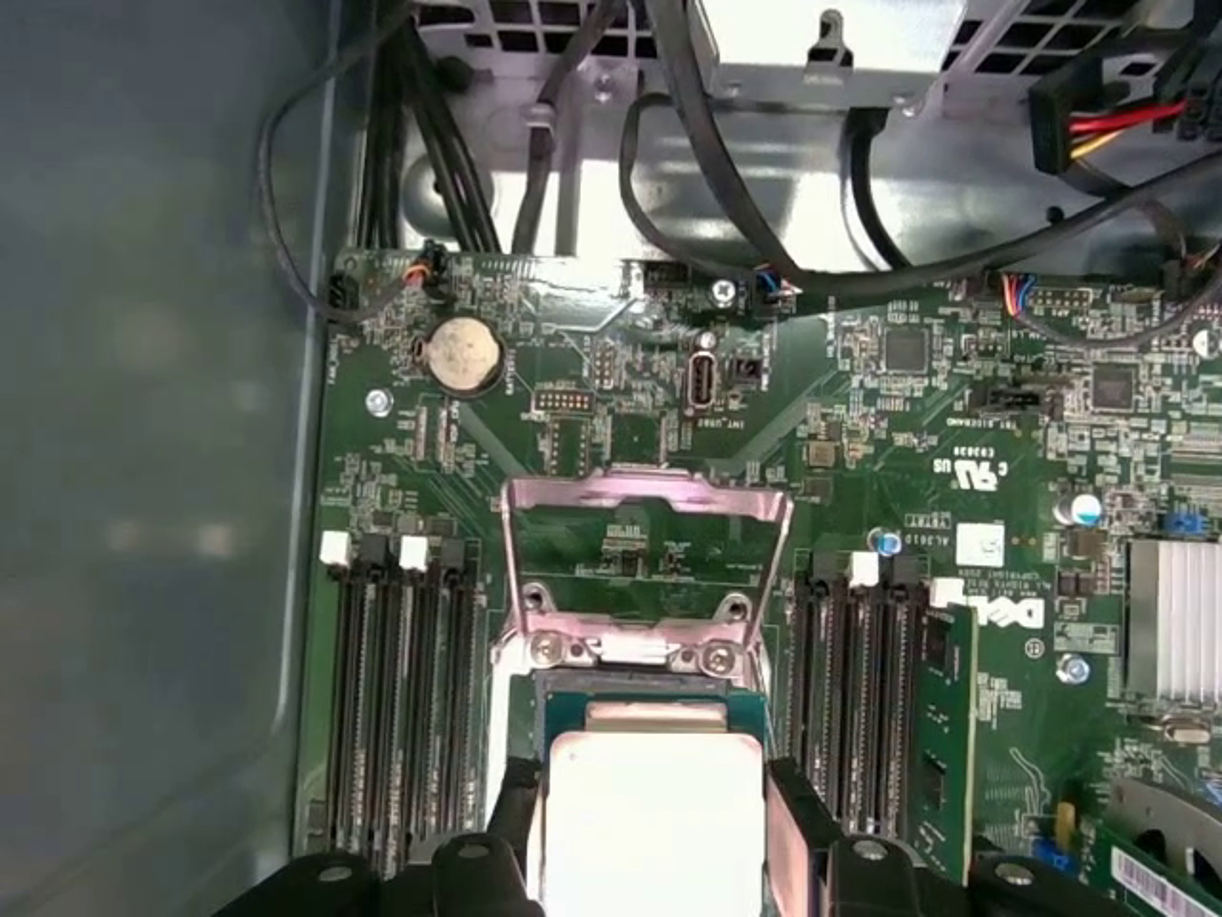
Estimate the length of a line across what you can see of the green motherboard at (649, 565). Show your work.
True size: about 21.9 cm
Opposite edges: (317, 563), (1129, 569)
Size in the image = sqrt((1129 - 317)^2 + (569 - 563)^2) = 812 px
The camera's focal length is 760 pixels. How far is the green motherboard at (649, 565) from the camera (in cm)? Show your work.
Depth = focal length * true size / size in the image = 760 * 21.9 / 812 = 20.5 cm
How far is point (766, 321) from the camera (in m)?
0.21
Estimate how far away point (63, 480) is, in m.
0.12
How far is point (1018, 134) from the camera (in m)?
0.23
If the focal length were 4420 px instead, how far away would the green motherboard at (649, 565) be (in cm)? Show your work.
Depth = focal length * true size / size in the image = 4420 * 21.9 / 812 = 119.2 cm
